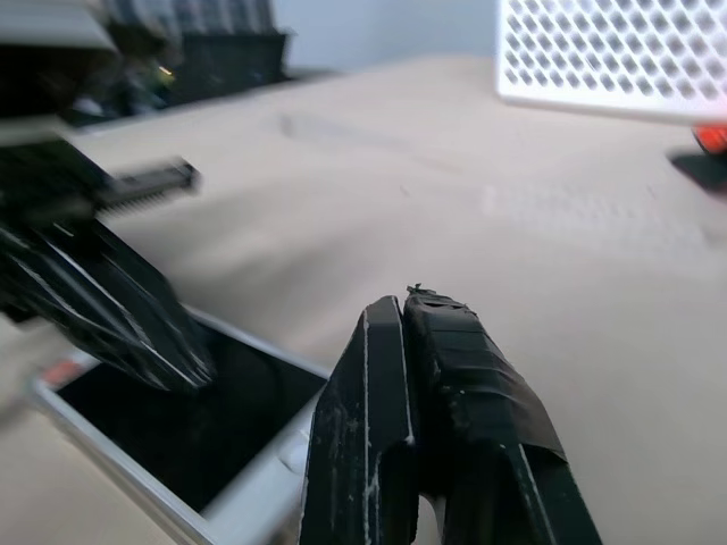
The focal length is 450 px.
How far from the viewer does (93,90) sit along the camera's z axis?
13.4cm

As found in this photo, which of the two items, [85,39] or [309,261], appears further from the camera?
[309,261]

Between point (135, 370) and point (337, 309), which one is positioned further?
point (337, 309)

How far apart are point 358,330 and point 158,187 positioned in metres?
0.11

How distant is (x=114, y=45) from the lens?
12.7 centimetres

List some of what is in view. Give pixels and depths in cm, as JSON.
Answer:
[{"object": "phone", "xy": [186, 429], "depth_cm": 11.3}]

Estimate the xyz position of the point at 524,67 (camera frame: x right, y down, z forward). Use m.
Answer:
(0.141, -0.174, 0.378)

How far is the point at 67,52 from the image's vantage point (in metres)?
0.12

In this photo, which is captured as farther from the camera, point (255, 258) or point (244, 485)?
point (255, 258)

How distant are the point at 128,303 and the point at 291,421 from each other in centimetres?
5.4

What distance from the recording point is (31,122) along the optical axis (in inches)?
5.28

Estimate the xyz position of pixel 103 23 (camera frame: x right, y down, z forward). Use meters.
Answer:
(-0.073, -0.072, 0.128)

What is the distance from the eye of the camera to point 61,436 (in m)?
0.13

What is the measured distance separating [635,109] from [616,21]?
0.06 metres

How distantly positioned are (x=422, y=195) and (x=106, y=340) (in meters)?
0.17

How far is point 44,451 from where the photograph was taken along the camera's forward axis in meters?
0.12

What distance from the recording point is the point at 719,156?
24.2cm

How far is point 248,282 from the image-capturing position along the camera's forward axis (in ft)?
0.61
